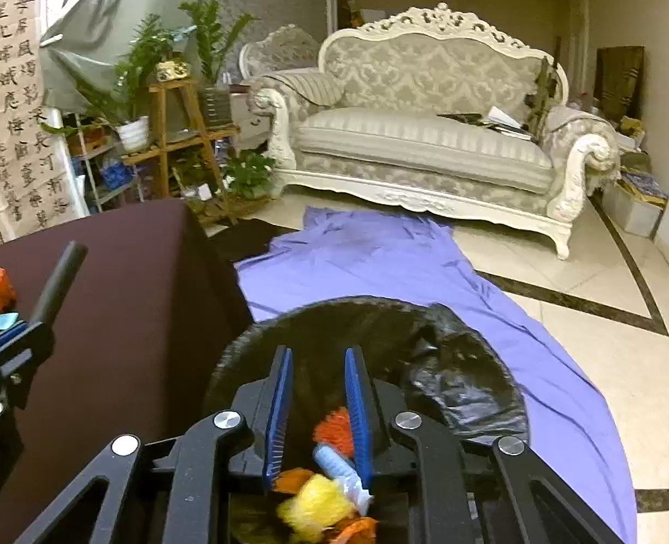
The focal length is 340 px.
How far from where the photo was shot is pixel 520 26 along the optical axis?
3.332m

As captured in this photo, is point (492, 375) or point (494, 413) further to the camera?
point (492, 375)

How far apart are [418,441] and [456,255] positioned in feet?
4.590

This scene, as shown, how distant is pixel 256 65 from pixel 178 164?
1.937 m

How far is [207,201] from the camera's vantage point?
1573mm

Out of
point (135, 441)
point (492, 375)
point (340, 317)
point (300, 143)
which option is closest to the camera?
point (135, 441)

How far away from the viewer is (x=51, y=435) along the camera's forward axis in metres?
0.136

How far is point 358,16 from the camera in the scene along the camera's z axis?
4091 millimetres

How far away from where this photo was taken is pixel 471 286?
122.1cm

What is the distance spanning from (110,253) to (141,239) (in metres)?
0.040

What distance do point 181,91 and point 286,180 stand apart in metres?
0.736

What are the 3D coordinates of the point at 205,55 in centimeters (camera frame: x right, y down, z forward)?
(-55.7, -96.1, 118.3)

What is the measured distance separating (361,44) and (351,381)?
90.99 inches

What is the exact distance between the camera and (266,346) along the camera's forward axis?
1.019ft

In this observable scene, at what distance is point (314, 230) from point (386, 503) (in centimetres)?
136.6

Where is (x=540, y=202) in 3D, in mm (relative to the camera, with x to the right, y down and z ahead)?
(948, -319, 1318)

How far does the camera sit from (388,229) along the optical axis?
5.097 feet

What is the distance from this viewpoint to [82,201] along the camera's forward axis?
1080 millimetres

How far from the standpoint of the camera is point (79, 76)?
2.870 feet

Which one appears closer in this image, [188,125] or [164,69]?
[164,69]

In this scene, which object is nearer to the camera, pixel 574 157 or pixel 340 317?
pixel 340 317

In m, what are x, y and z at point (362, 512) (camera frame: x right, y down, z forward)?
(0.029, 0.234, 0.266)

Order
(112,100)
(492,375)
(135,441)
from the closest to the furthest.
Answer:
(135,441) < (492,375) < (112,100)
